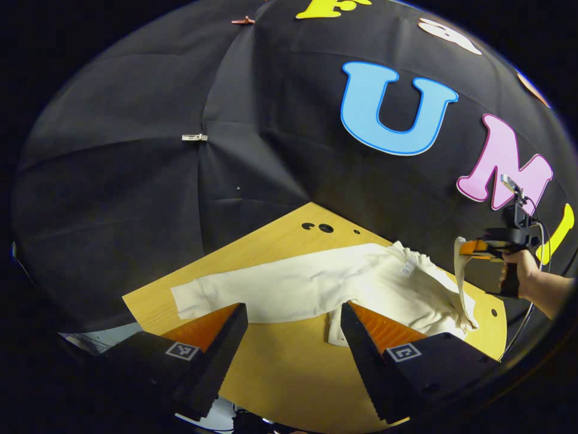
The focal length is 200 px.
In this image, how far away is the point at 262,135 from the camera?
0.700 meters

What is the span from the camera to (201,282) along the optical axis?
1.177 feet

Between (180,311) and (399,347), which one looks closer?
(399,347)

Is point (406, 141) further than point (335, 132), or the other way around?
point (335, 132)

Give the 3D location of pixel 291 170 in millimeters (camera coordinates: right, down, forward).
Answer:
(7, -210, 754)

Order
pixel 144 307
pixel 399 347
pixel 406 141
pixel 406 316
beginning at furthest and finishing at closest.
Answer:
1. pixel 406 141
2. pixel 406 316
3. pixel 144 307
4. pixel 399 347

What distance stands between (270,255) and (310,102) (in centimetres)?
55.5

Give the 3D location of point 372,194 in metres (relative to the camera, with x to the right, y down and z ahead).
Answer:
(0.281, -0.088, 0.600)

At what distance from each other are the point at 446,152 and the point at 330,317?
0.552 m

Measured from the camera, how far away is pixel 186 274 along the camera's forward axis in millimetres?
378

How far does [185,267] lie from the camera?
15.65 inches

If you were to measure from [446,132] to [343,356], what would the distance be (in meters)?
0.643

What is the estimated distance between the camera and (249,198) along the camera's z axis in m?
0.815

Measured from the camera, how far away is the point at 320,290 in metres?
0.404

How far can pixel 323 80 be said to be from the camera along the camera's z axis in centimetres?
45.8

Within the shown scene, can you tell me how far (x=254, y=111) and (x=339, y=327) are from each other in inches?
32.20

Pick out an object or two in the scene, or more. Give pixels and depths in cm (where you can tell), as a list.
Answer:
- soft cream garment (297,289): 40.3 cm
- wooden tabletop (285,374)

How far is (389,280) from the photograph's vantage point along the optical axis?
1.519 ft
